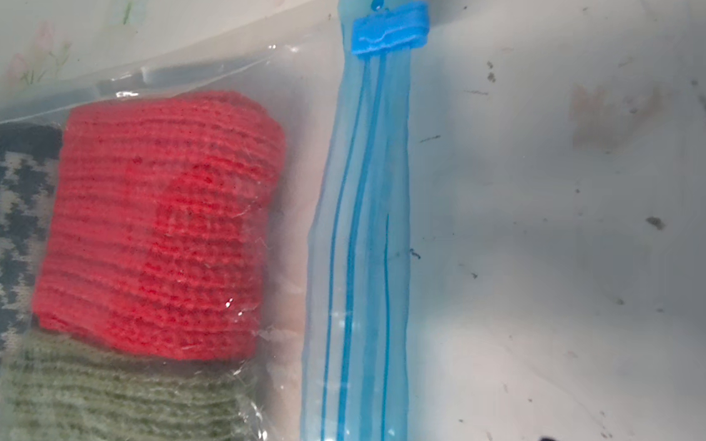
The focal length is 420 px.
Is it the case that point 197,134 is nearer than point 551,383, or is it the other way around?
point 551,383

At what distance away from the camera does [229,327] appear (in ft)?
0.556

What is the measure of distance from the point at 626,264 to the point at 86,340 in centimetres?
21.6

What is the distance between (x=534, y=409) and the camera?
0.149m

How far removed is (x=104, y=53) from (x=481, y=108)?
10.14 inches

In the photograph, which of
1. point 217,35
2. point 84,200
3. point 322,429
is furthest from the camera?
point 217,35

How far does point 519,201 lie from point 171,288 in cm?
13.9

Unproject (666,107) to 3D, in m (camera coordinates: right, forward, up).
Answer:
(0.108, 0.150, 0.036)

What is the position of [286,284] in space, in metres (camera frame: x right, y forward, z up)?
(-0.031, 0.194, -0.028)

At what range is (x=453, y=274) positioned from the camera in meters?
0.167

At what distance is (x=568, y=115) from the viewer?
6.33 inches

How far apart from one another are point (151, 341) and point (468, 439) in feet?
0.415

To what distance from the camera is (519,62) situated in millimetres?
171

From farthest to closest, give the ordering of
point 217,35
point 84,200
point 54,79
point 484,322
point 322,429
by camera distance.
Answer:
point 54,79
point 217,35
point 84,200
point 484,322
point 322,429

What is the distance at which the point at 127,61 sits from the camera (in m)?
0.272

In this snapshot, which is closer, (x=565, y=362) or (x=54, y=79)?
(x=565, y=362)

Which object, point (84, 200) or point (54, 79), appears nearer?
point (84, 200)

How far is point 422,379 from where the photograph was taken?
165mm

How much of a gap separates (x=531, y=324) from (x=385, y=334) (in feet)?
0.175

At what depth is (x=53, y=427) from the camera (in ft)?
0.582

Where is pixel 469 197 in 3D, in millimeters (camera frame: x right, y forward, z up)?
(46, 170, 8)

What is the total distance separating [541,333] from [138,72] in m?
0.265

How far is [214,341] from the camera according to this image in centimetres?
16.7
